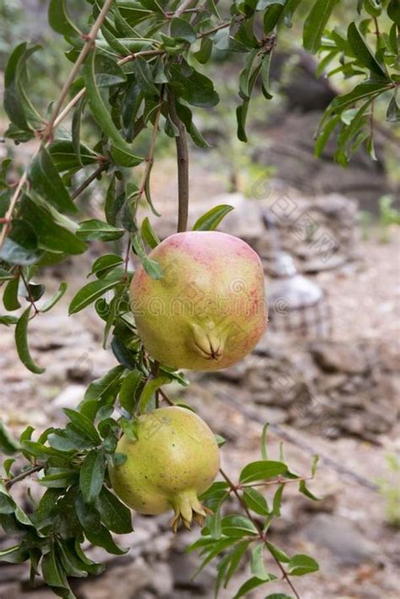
The camera depth at the fruit stem seen at (181, 166) is 0.802 meters.
Given the blushed pink pomegranate seen at (201, 300) and the stone seen at (341, 539), the farther one from the lens is the stone.
From the viewpoint, pixel (47, 323) is farther than pixel (168, 84) by approximately 2.032 meters.
Between the green leaf seen at (106, 118) and pixel (280, 20), the one more in the foreground is the green leaf seen at (106, 118).
Seen from the camera, pixel (245, 264) lies at a depth of 0.758 meters.
distance from the green leaf seen at (106, 118) to the fruit stem seen at (181, 166) is roughly 0.122 meters
